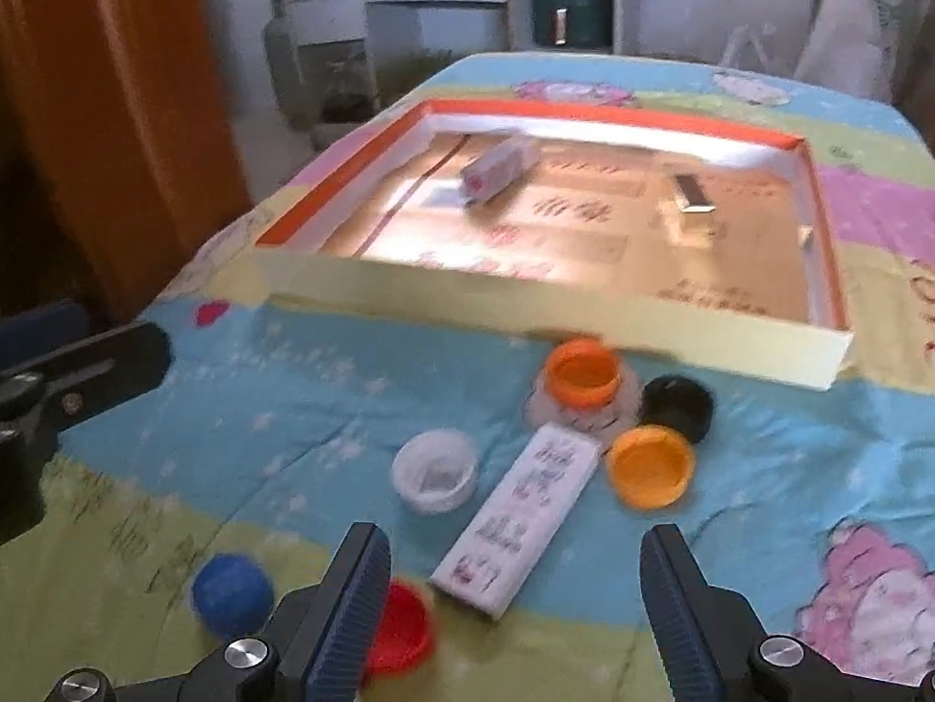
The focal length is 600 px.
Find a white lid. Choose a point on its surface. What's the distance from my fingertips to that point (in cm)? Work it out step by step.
Where the fingertips would meet: at (524, 547), depth ≈ 12.9 cm
White lid: at (435, 472), depth ≈ 21.7 cm
Forward = object depth - fingertip depth = 21.7 - 12.9 = 8.8 cm
Right of the fingertips ≈ -3.2 cm
Down from the fingertips ≈ -0.3 cm
Total distance = √(forward² + right² + down²) = √(8.8² + (-3.2)² + (-0.3)²) = 9.4 cm
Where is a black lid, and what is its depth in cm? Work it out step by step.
Pixel: (677, 405)
Edges: (642, 392), (712, 420)
Span in the image = √((712 - 642)² + (420 - 392)²) = 75 px
True span ≈ 3.0 cm
Distance from the camera = focal length · true span / span in the image = 600 · 3.0 / 75 = 24.0 cm
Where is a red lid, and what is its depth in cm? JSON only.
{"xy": [399, 626], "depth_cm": 17.6}
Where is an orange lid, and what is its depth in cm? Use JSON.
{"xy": [581, 374], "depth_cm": 25.1}
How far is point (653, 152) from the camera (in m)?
0.412
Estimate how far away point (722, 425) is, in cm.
23.2
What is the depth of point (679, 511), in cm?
20.6
